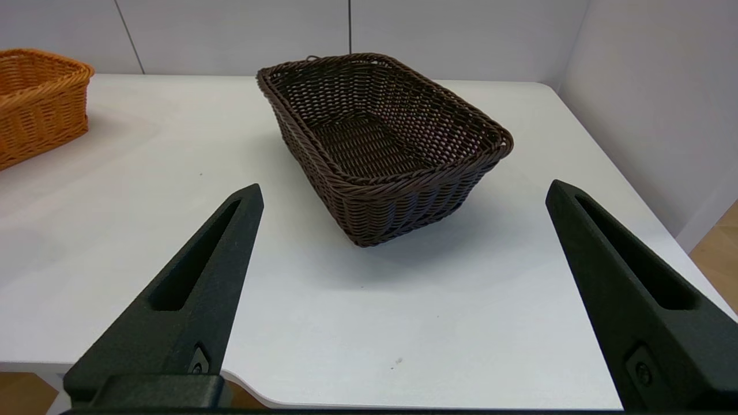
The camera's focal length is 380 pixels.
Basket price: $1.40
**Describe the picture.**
Two black gripper fingers are in front of a white table holding an empty dark brown woven basket, with part of an orange-brown woven basket at the left edge.

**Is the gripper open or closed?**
It is open.

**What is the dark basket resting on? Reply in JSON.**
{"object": "dark basket", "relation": "on", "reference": "white table"}

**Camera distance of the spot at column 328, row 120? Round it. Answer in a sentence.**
That's 57 cm.

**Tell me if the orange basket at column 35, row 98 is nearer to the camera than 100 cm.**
Yes.

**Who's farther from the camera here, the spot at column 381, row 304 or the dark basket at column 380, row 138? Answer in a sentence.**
The dark basket at column 380, row 138 lies farther out.

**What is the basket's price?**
$1.40

